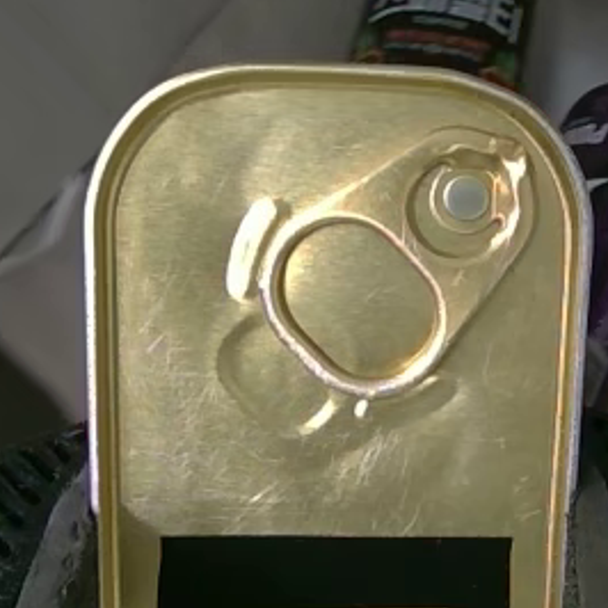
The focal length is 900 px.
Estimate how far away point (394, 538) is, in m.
0.10
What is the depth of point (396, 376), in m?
0.10
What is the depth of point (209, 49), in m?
0.31
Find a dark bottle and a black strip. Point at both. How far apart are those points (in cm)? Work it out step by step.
Dark bottle: pixel (451, 12), depth ~ 31.3 cm
Black strip: pixel (339, 577), depth ~ 10.0 cm
Offset across the image ~ 15.1 cm
Depth offset = 31.3 - 10.0 = 21.3 cm
Total distance = sqrt(offset across the image**2 + depth offset**2) = sqrt(15.1**2 + 21.3**2) = 26.1 cm
